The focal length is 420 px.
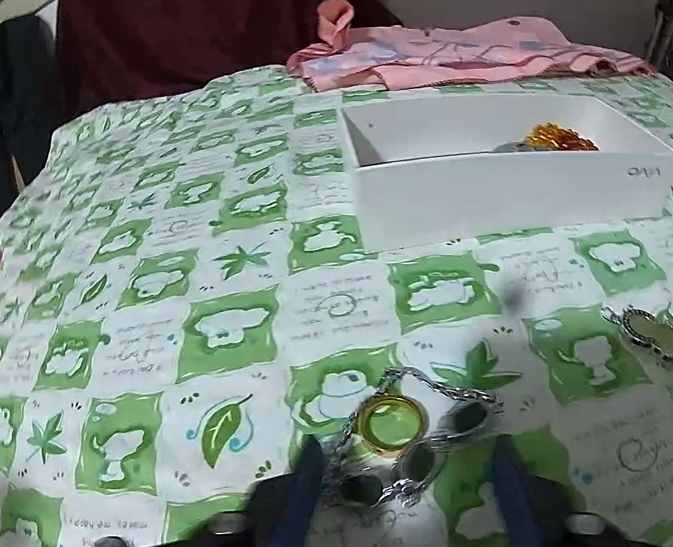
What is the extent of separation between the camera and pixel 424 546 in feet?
0.313

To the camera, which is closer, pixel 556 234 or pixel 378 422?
pixel 378 422

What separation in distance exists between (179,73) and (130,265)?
46.1 cm

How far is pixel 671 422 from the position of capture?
0.104 metres

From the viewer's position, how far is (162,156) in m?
0.362

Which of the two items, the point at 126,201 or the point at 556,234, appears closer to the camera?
the point at 556,234

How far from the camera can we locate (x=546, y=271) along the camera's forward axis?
17.2 cm

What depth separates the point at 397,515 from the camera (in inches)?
4.10

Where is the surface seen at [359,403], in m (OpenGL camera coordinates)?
(0.007, -0.044, -0.136)

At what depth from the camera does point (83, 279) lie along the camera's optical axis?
230 mm

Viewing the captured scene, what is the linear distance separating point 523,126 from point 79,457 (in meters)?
0.313

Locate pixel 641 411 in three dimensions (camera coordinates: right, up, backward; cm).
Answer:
(10.6, -4.6, -11.1)

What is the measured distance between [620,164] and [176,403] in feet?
0.773

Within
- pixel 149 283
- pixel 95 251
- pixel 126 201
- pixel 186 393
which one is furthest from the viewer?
pixel 126 201

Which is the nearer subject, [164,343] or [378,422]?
[378,422]

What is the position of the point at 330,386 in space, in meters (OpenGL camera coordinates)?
(-0.003, -0.040, -0.144)

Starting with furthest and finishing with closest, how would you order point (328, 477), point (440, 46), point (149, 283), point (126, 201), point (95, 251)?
point (440, 46) → point (126, 201) → point (95, 251) → point (149, 283) → point (328, 477)

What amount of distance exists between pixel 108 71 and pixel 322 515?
690 millimetres

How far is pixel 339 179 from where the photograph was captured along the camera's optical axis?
260mm

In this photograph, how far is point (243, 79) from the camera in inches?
20.19

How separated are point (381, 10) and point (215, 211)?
2.135 ft

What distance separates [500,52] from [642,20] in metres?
0.617

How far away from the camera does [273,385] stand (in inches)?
5.82
